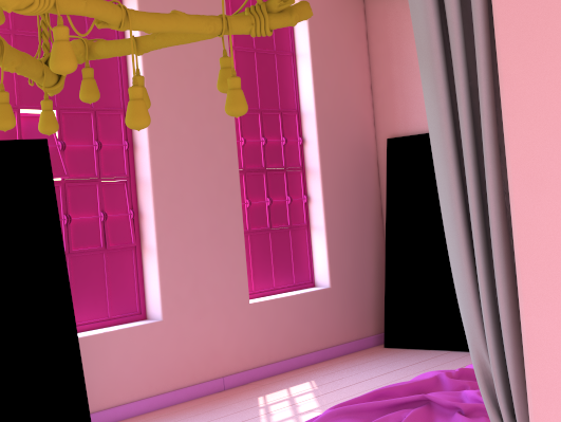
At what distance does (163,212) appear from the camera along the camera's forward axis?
7852 millimetres

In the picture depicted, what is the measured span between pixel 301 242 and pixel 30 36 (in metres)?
3.66

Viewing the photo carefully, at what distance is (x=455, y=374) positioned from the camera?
5820 mm

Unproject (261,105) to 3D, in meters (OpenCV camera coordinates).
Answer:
(-0.19, -1.05, 9.24)

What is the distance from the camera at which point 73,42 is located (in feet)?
15.0

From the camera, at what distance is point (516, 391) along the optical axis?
2931mm

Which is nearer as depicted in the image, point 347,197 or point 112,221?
point 112,221

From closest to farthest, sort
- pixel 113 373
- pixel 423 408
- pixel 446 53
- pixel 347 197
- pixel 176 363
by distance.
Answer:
pixel 446 53
pixel 423 408
pixel 113 373
pixel 176 363
pixel 347 197

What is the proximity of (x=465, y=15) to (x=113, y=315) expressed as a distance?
17.0 feet

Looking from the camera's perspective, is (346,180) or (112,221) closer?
(112,221)

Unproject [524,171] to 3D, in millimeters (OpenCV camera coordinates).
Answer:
(721, -117, 2815)

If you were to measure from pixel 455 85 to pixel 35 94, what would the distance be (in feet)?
16.0

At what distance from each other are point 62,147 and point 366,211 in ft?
12.7

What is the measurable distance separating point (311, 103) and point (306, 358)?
8.39ft

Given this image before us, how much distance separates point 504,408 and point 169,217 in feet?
17.1

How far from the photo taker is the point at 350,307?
980 centimetres

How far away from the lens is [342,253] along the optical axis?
9.76m

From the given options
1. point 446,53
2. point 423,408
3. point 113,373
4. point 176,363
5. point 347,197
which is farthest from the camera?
point 347,197

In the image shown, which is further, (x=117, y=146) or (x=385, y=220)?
(x=385, y=220)

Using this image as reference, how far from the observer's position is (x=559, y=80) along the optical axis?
107 inches

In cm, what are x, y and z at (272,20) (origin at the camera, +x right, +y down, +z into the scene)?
(-4, -86, 422)

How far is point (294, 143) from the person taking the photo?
9591 millimetres

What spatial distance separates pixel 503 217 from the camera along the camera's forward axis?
116 inches
